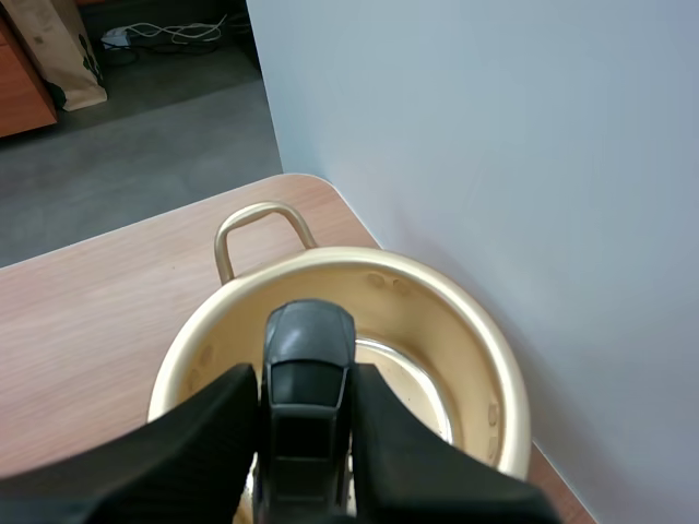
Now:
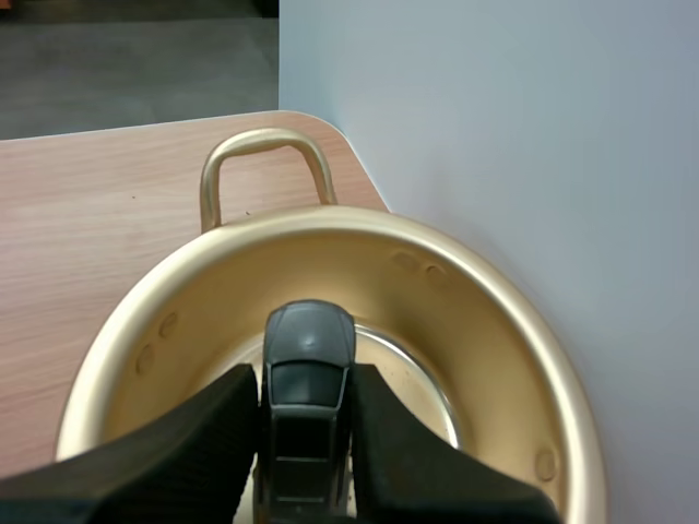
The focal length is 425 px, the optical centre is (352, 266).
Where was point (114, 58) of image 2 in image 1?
[143, 145]
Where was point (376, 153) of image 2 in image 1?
[355, 196]
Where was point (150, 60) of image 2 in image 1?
[174, 140]
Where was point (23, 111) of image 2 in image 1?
[77, 207]
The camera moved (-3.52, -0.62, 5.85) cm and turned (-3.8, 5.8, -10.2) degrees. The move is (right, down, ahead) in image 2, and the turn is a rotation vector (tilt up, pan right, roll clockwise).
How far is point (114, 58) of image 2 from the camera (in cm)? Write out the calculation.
Same point in image 1: (143, 145)
Lens distortion: small
Without the rotation = (143, 145) rotated by (3.8, -5.8, 10.2) degrees = (111, 64)
Parallax in y = 64 - 58 = 6 px, too small to triangulate
Estimated depth ~ 129.5 cm
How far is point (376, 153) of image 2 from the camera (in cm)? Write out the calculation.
Same point in image 1: (355, 196)
Lens distortion: small
Without the rotation = (355, 196) rotated by (3.8, -5.8, 10.2) degrees = (327, 164)
Parallax in x = 327 - 376 = -49 px
Pixels from centre = 327 - 352 = -25 px
Depth = (focal length * move right - pixels from centre * move ahead) / parallax = (425 * (-3.52) - (-25) * 5.85) / (-49) = (-1496 - (-146.25)) / (-49) = -1349.75 / (-49) = 27.5 cm
